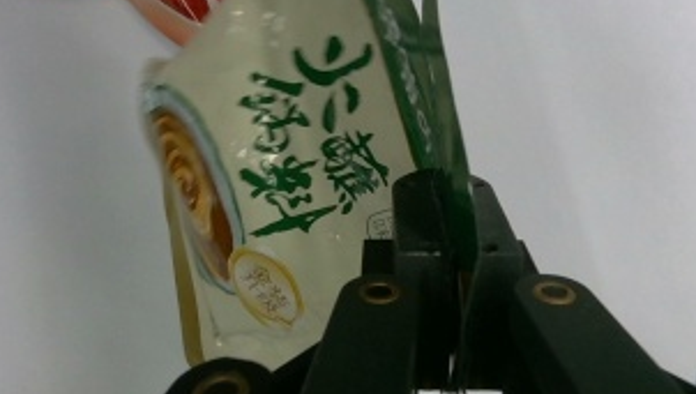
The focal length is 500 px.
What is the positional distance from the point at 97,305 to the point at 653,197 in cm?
24.8

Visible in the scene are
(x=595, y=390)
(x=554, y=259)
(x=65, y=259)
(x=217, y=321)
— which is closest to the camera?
(x=595, y=390)

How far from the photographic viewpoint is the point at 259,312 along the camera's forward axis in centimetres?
14.5

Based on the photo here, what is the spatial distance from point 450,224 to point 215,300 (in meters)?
0.10

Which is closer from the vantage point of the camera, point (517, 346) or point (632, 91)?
point (517, 346)

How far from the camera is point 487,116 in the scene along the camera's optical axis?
8.99 inches

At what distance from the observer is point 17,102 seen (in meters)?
0.21

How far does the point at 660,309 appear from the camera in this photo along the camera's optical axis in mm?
222

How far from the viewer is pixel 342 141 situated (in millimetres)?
113

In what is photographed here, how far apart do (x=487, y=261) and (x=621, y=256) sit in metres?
0.19

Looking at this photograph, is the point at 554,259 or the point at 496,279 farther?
the point at 554,259

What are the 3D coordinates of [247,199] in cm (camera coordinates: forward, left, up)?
(13.1, 2.5, 0.0)

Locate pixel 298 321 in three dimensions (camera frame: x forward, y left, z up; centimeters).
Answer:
(13.9, 1.3, -3.4)

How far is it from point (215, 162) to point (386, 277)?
0.07 metres

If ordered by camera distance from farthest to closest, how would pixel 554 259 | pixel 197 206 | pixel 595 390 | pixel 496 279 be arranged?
pixel 554 259 → pixel 197 206 → pixel 496 279 → pixel 595 390

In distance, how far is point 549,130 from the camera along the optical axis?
0.23 metres

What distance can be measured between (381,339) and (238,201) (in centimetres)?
8.1

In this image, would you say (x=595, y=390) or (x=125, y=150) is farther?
(x=125, y=150)

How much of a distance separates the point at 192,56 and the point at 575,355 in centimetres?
11.0

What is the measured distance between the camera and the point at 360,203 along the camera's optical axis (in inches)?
4.60

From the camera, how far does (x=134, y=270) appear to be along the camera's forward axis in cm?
20.2

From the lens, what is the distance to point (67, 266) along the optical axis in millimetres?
200

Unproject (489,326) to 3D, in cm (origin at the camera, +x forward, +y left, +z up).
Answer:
(7.3, -2.1, -1.9)
